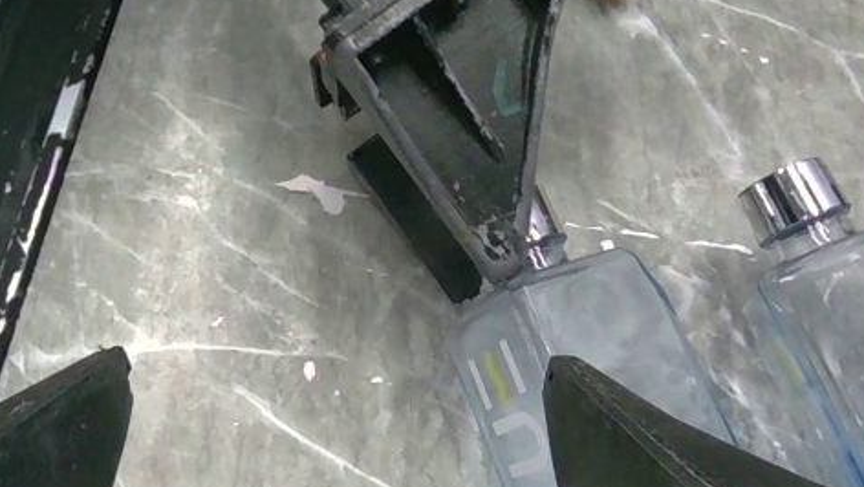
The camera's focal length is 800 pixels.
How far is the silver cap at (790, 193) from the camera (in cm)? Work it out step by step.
Actual size ≈ 2.3 cm
Endpoints: (779, 170), (806, 227)
Size in pixels = √((806 - 779)² + (227 - 170)²) = 63 px
Depth = focal length · actual size / size in pixels = 800 · 2.3 / 63 = 29.2 cm
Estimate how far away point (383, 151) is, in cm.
33.3
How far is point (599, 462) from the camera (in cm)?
11.3
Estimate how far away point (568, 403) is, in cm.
13.0
